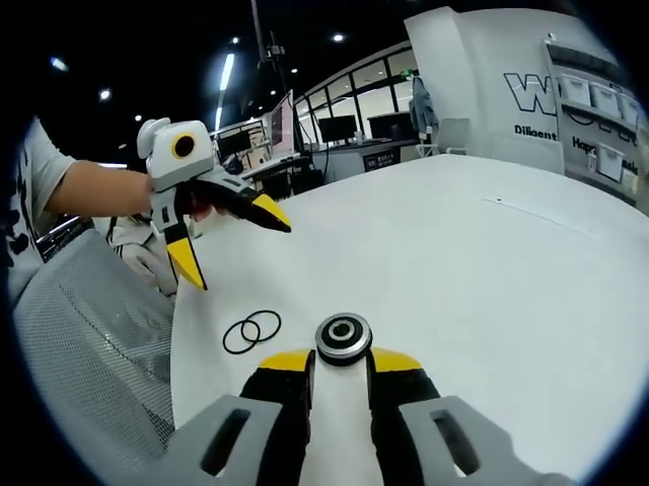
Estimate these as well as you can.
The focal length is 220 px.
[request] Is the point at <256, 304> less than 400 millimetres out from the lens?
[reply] Yes.
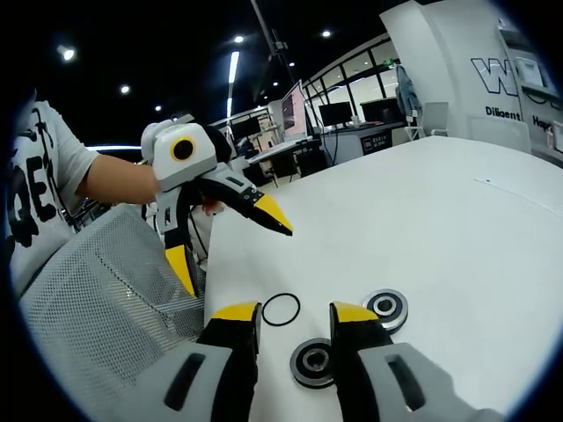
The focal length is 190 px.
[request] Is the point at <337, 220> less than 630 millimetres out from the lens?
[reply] Yes.
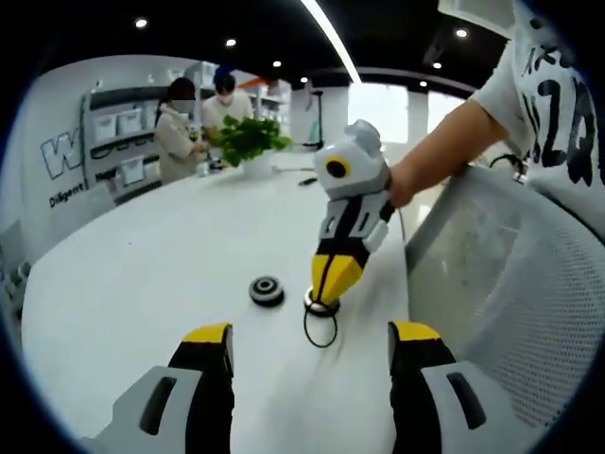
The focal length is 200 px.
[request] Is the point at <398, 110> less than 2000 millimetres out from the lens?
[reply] No.
